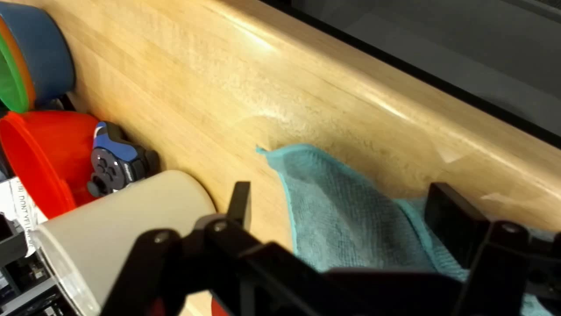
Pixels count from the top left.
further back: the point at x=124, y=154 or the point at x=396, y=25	point at x=396, y=25
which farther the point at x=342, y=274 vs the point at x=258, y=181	point at x=258, y=181
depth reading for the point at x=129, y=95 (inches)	12.5
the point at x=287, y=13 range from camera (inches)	8.2
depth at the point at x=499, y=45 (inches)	38.2
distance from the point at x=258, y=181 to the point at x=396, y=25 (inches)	42.3
